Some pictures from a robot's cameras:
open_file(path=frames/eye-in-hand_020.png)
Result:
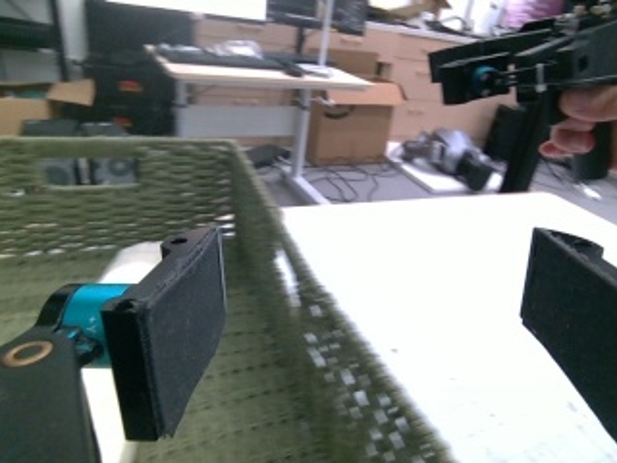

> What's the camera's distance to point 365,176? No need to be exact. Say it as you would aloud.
Two hundred sixty-three centimetres
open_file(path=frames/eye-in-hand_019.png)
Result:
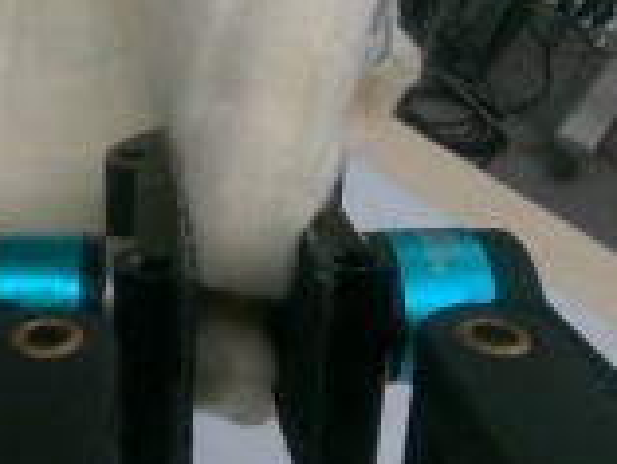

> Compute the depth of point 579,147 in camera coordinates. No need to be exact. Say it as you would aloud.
One hundred sixty-three centimetres
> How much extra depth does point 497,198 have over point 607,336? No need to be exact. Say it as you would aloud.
Seven centimetres
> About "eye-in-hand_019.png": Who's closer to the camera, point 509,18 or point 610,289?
Point 610,289
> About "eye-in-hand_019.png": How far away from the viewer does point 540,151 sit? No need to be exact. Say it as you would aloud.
One hundred seventy-one centimetres
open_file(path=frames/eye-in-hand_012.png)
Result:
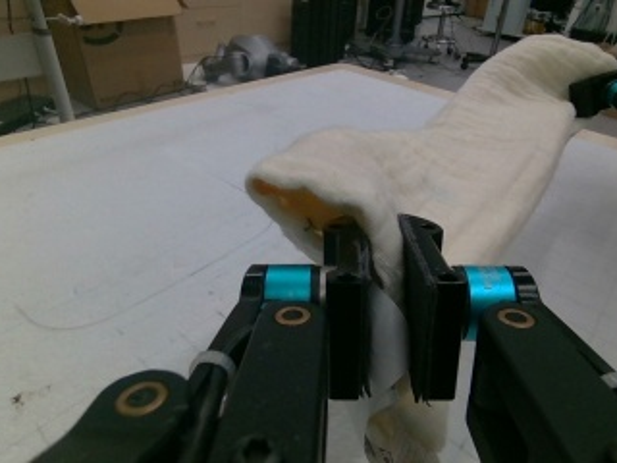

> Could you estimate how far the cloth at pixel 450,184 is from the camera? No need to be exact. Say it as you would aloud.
Eighteen centimetres
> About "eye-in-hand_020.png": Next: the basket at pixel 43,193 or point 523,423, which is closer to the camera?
Point 523,423
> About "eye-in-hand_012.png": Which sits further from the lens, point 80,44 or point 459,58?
Point 459,58
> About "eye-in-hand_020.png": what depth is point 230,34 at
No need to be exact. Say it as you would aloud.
Two hundred thirty-one centimetres
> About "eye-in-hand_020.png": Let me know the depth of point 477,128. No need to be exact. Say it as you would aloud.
Three hundred forty-two centimetres
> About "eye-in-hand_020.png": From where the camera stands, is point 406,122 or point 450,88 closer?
Point 450,88
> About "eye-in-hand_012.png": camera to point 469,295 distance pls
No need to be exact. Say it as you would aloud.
Eight centimetres
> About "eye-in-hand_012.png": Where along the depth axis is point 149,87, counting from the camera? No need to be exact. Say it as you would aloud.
Two hundred thirty-seven centimetres
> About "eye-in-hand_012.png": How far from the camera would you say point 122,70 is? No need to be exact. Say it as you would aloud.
Two hundred twenty-two centimetres
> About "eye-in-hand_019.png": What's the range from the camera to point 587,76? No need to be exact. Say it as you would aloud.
One hundred ninety-five centimetres
